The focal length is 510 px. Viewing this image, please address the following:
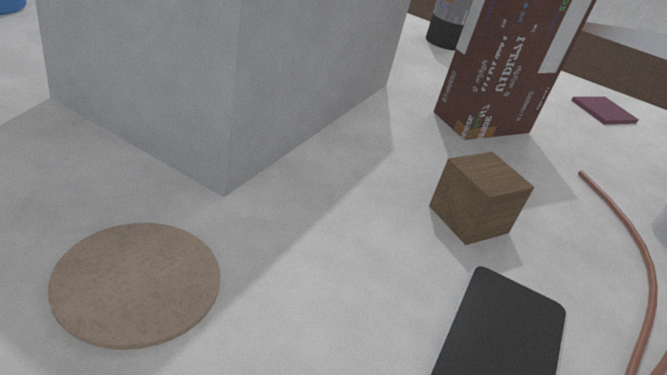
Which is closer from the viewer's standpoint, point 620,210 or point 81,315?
point 81,315

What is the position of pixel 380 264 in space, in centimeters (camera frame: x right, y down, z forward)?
(3.4, 5.6, 36.8)

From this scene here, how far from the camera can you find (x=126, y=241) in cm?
33.2

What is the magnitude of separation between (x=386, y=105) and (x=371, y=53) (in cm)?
7.0

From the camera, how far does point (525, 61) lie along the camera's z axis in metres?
0.51

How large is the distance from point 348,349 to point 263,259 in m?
0.09

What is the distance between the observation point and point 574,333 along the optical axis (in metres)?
0.35

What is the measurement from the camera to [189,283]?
315 millimetres

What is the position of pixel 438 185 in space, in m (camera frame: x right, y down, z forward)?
(0.088, -0.002, 0.421)

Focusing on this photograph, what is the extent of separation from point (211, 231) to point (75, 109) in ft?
0.62

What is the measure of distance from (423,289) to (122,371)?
19.8 centimetres

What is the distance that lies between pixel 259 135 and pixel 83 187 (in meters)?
0.13

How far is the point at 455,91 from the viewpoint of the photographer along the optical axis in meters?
0.54

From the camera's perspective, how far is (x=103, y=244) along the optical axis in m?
0.33

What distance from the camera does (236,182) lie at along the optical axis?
1.307 ft

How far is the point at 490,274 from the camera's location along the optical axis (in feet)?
1.22

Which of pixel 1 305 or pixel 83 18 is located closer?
pixel 1 305

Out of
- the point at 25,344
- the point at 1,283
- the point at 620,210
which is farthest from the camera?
the point at 620,210

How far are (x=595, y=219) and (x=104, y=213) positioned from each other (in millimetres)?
422

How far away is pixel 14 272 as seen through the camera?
0.30 metres

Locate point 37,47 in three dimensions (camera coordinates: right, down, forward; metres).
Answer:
(-0.304, -0.144, 0.520)

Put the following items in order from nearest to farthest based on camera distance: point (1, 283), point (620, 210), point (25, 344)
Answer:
point (25, 344) → point (1, 283) → point (620, 210)

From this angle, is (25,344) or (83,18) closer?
(25,344)
